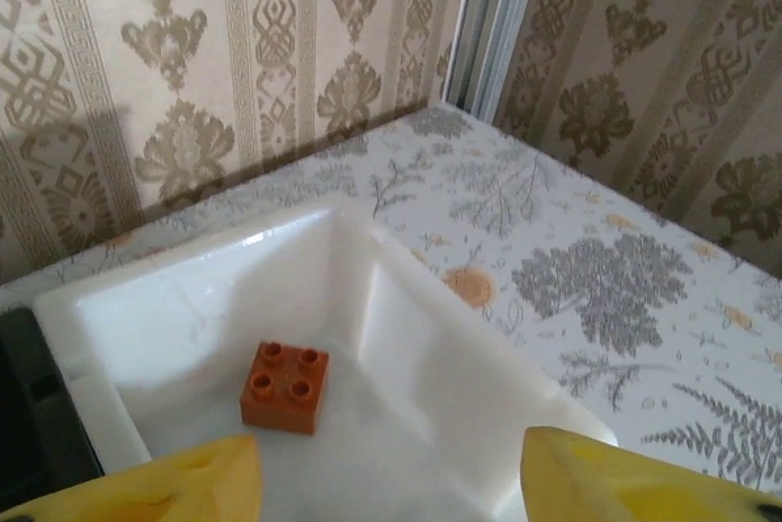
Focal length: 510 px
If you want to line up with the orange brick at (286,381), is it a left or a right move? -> left
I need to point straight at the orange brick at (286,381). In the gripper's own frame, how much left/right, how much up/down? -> 43 millimeters left / 65 millimeters down.
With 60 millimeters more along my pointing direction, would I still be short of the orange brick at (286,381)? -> Yes.
